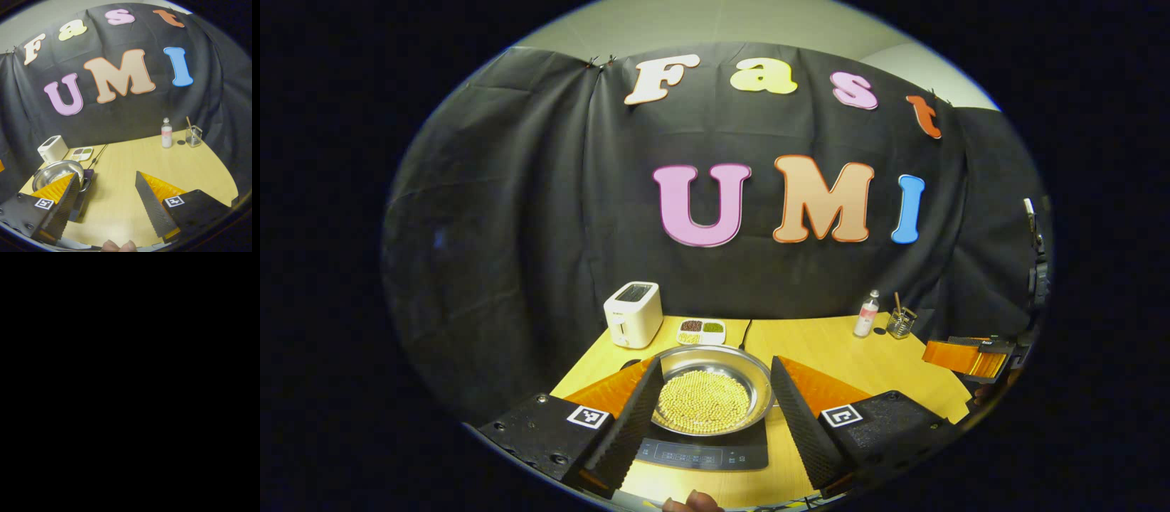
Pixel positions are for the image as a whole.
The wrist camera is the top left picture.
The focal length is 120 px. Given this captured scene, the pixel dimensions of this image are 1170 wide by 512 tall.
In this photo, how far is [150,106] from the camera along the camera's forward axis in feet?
2.211

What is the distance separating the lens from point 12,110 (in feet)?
1.649

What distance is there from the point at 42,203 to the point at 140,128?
71.5cm

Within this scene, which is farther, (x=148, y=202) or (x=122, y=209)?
(x=122, y=209)

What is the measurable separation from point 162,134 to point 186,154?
0.190m

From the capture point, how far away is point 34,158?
0.683 metres

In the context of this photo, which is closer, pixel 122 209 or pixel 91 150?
pixel 122 209

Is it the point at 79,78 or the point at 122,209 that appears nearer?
the point at 122,209

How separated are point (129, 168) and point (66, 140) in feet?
1.722

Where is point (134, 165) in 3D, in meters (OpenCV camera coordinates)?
(0.048, 0.227, 0.549)

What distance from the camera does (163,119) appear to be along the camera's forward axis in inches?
28.18

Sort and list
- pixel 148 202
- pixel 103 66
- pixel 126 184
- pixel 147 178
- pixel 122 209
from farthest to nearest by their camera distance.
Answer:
1. pixel 103 66
2. pixel 126 184
3. pixel 122 209
4. pixel 147 178
5. pixel 148 202

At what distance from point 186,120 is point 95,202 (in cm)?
77.0

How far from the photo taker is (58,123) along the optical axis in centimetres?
68.4

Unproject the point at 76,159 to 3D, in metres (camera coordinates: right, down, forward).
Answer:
(-0.307, 0.239, 0.630)

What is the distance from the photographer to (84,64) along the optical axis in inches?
21.10

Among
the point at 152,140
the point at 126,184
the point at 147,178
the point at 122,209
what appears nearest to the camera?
the point at 147,178

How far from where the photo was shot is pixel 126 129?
29.59 inches

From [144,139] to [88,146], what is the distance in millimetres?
419

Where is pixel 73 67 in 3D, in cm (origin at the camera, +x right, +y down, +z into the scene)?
(-29.8, -40.7, 53.8)

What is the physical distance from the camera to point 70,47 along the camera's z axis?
1.524 ft

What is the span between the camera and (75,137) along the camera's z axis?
0.751 meters

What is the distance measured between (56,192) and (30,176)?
102.7 centimetres
